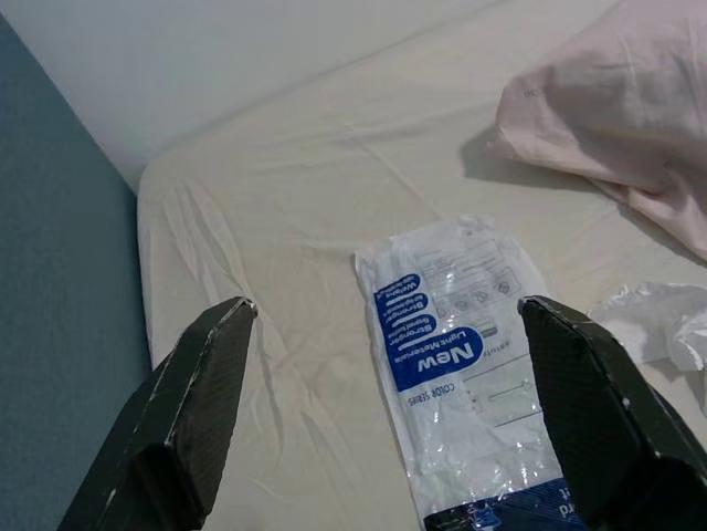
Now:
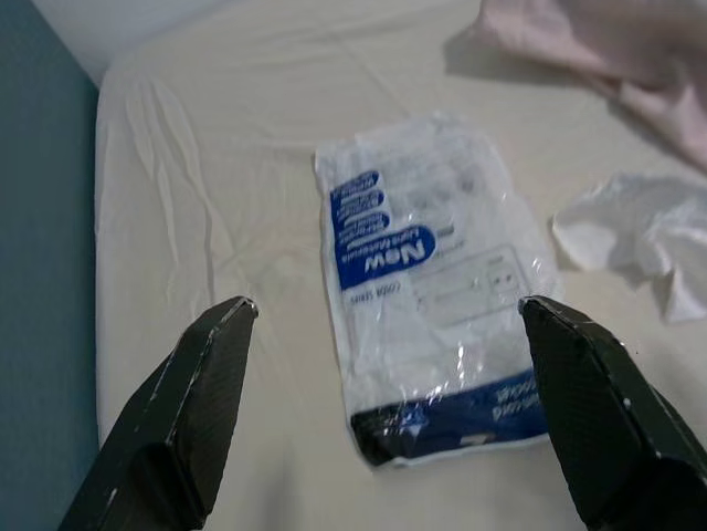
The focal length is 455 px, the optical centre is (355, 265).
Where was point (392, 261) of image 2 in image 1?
[444, 362]
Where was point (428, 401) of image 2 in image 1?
[496, 499]
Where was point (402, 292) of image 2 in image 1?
[457, 393]
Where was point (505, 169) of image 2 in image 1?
[536, 271]
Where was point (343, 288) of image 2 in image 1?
[399, 389]
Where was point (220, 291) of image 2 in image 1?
[278, 391]
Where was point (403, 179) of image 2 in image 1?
[443, 281]
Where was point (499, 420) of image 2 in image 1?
[567, 518]
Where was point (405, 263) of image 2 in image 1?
[457, 364]
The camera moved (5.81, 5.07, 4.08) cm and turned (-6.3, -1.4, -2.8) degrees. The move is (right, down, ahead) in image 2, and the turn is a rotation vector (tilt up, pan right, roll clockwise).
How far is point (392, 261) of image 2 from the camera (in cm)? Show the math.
In image 1: (444, 362)
Lens distortion: small
With the camera's turn undone = (444, 362) rotated by (6.3, 1.4, 2.8) degrees = (450, 315)
Parallax in x = 450 - 392 = 58 px
Pixels from centre = 450 - 355 = 95 px
Depth = (focal length * move right - pixels from centre * move ahead) / parallax = (455 * 5.81 - 95 * 4.08) / 58 = (2643.55 - 387.6) / 58 = 2255.95 / 58 = 38.9 cm
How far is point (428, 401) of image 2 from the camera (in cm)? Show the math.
In image 1: (496, 499)
Lens distortion: small
With the camera's turn undone = (496, 499) rotated by (6.3, 1.4, 2.8) degrees = (491, 447)
Parallax in x = 491 - 428 = 63 px
Pixels from centre = 491 - 355 = 136 px
Depth = (focal length * move right - pixels from centre * move ahead) / parallax = (455 * 5.81 - 136 * 4.08) / 63 = (2643.55 - 554.88) / 63 = 2088.67 / 63 = 33.2 cm
